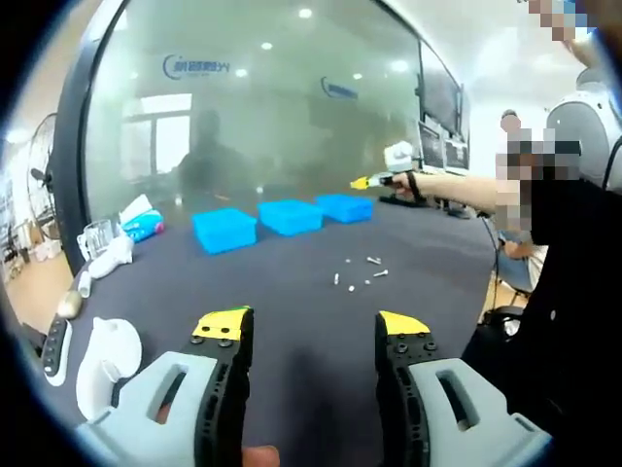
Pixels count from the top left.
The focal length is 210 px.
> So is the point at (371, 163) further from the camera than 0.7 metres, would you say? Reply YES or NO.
YES.
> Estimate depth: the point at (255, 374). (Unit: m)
0.14 metres.
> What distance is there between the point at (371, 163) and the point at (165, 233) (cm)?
99 centimetres.
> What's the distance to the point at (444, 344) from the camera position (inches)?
6 inches.
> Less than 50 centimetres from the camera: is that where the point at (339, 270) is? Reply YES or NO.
YES.
